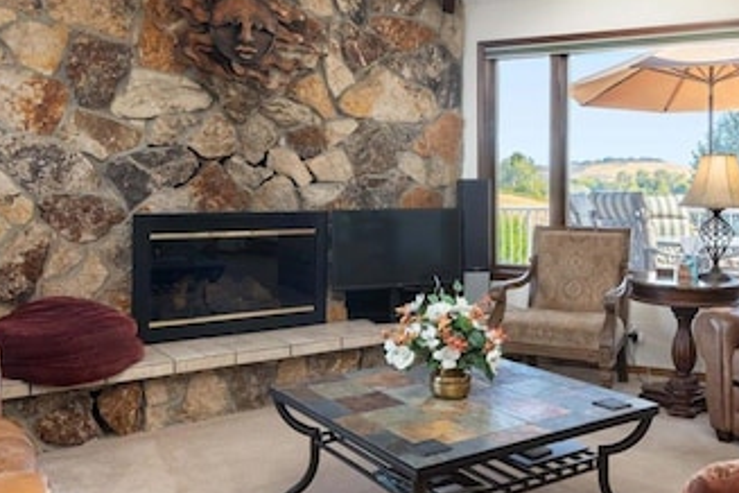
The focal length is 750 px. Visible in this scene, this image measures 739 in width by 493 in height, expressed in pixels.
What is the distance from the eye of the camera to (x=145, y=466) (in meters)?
3.53

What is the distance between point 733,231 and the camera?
451 cm

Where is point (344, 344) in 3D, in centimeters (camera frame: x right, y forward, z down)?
(-13, 448, 57)

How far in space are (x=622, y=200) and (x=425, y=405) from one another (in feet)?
9.54

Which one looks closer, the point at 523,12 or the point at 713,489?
the point at 713,489

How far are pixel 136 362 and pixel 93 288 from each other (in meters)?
0.59

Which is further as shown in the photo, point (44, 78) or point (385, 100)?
point (385, 100)

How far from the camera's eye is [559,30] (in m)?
5.06

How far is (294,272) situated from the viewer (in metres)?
4.80

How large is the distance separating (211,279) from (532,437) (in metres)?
2.61

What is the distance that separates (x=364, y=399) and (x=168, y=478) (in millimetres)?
1083

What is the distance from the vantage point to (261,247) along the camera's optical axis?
15.3 ft

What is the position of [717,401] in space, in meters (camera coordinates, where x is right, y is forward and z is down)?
(1.71, 3.57, 0.76)

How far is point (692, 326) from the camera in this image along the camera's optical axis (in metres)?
3.76

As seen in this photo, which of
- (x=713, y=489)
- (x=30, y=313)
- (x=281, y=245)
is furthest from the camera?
(x=281, y=245)

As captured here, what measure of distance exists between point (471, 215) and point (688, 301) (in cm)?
165

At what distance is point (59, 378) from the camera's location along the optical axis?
3630mm

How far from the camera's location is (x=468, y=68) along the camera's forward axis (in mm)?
5461

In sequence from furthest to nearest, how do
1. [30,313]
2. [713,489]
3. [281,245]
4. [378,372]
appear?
1. [281,245]
2. [30,313]
3. [378,372]
4. [713,489]

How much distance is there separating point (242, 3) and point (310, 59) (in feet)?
1.99

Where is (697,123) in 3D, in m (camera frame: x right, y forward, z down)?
(2.16, 4.72, -0.81)

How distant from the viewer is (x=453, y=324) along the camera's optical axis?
9.10ft

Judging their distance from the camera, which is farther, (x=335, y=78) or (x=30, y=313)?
(x=335, y=78)
